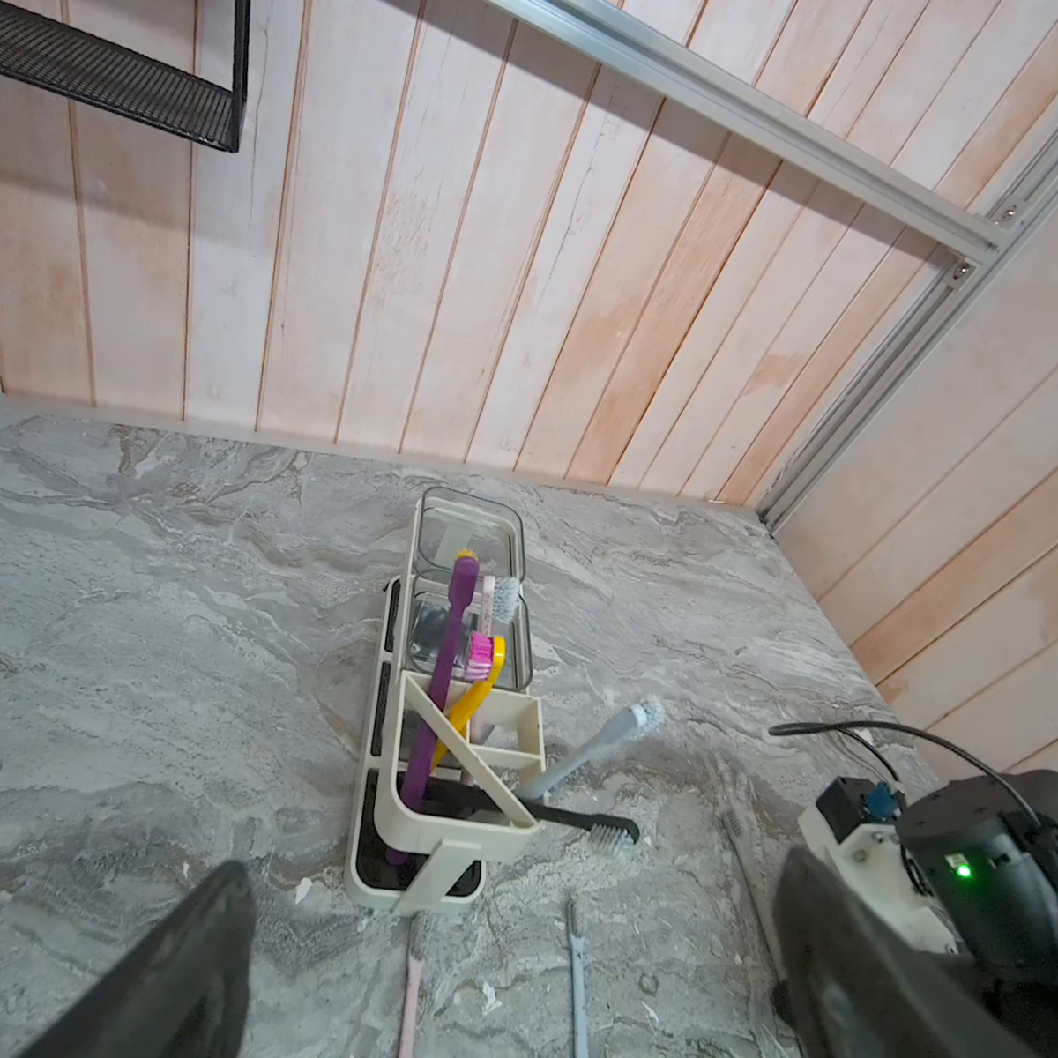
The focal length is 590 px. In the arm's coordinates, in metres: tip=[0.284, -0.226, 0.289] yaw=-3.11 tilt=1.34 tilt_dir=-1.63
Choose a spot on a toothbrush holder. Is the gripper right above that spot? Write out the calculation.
Toothbrush holder: at (434, 871)
Spot straight below the gripper: below the picture
Gap right in the picture ≈ 0.038 m
Gap up in the picture ≈ 0.083 m
Picture right, in the arm's axes = (cos(yaw), sin(yaw)) = (cos(-3.11), sin(-3.11)) = (-1.000, -0.032)
Picture up, in the arm's axes = (-sin(yaw), cos(yaw)) = (0.032, -1.000)
Move = gap right × picture right + gap up × picture up = 0.038 × (-1.000, -0.032) + 0.083 × (0.032, -1.000) = (-0.035, -0.084) m
Target = tip + move = (0.284, -0.226) + (-0.035, -0.084) = (0.249, -0.310) m
Distance to move = √((-0.035)² + (-0.084)²) = 0.091 m
Lined up (within 0.02 m)? 0.091 ≥ 0.02, so no
